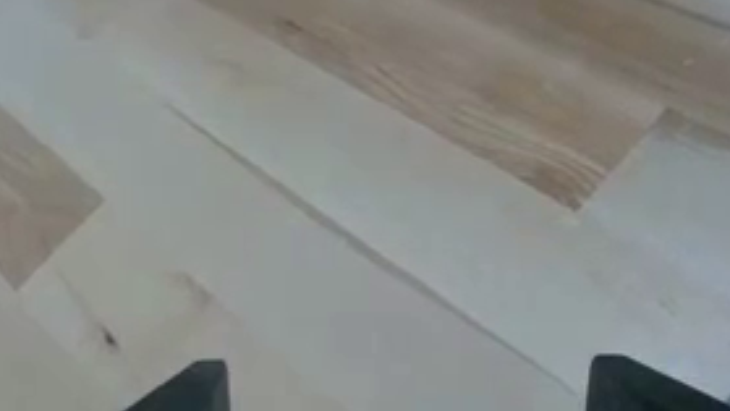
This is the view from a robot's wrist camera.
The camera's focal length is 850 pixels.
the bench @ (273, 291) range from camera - 269 millimetres
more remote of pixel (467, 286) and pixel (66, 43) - pixel (66, 43)
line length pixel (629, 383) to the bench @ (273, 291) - 184 millimetres
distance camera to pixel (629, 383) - 95 millimetres
